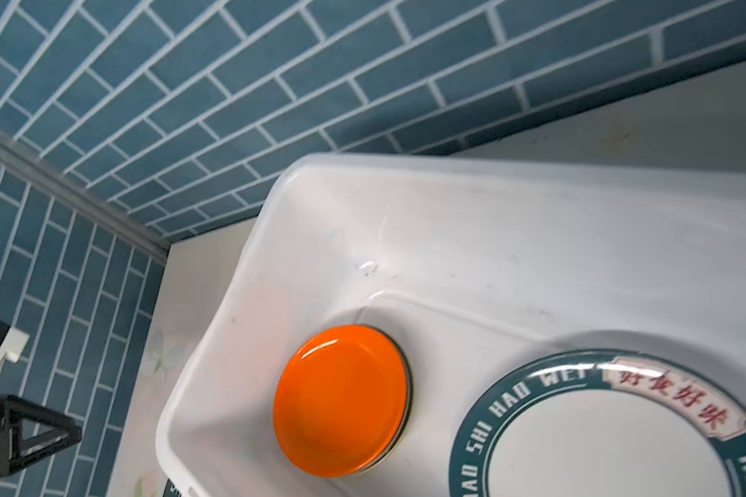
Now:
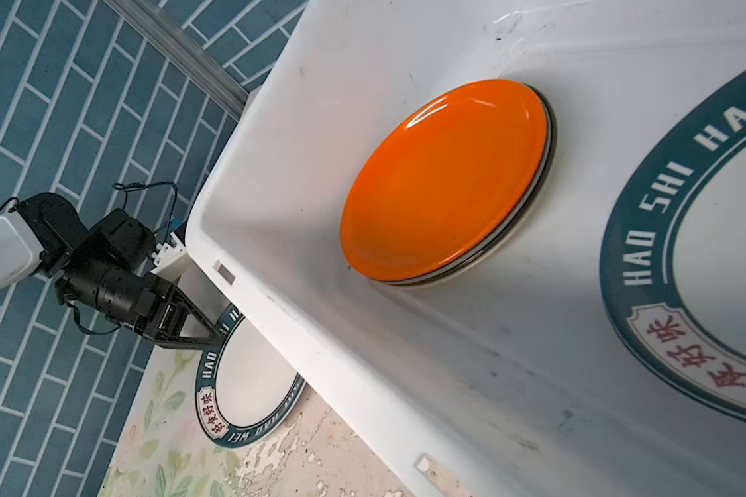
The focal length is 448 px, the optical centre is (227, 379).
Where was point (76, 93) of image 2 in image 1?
[17, 270]
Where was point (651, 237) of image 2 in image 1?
[475, 470]
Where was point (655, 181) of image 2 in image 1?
[473, 433]
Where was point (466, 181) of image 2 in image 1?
[360, 403]
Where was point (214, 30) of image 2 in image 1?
[136, 204]
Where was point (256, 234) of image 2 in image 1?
[208, 432]
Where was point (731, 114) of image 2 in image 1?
[505, 396]
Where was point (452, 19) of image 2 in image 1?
[334, 273]
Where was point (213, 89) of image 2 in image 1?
[138, 242]
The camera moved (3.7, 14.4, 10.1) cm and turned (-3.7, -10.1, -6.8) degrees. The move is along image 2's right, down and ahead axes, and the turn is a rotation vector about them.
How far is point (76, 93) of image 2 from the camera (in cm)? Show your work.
Same point in image 1: (17, 270)
Lens distortion: small, but non-square pixels can throw off triangulation
Estimated depth ≈ 64.9 cm
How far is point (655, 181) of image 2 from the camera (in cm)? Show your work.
Same point in image 1: (473, 433)
Lens distortion: small, but non-square pixels can throw off triangulation
Estimated depth ≈ 23.5 cm
